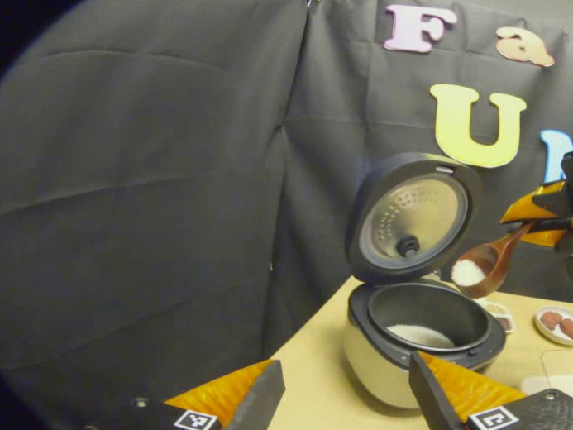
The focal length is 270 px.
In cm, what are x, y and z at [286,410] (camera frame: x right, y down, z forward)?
(-2.4, 35.9, 32.3)

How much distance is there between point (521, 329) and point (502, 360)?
0.604 feet

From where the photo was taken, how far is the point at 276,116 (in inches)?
36.05

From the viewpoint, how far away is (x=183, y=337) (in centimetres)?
71.7

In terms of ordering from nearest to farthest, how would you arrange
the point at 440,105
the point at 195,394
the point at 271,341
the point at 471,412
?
the point at 471,412, the point at 195,394, the point at 440,105, the point at 271,341

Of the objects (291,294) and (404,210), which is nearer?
(404,210)

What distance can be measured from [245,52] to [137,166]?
1.838ft

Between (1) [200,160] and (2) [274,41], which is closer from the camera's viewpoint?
(1) [200,160]

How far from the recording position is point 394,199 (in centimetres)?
37.7

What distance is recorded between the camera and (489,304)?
1.917 feet

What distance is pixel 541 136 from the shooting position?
1.836 ft

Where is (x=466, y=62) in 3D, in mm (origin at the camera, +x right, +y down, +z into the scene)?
(599, -667, 643)

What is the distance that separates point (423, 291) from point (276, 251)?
2.227 ft

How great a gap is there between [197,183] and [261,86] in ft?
1.47

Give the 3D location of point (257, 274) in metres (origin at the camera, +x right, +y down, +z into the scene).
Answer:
(-0.110, 0.237, 0.929)

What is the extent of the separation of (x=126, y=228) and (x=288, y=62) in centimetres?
86.3

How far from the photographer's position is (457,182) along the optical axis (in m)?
0.36

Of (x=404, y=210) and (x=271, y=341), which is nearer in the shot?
(x=404, y=210)

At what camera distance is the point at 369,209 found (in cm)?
37.4

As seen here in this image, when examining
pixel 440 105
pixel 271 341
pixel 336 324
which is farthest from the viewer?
pixel 271 341

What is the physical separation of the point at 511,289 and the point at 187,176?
1.20 meters

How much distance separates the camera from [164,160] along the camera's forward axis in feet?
2.16

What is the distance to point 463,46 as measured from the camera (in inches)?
24.75
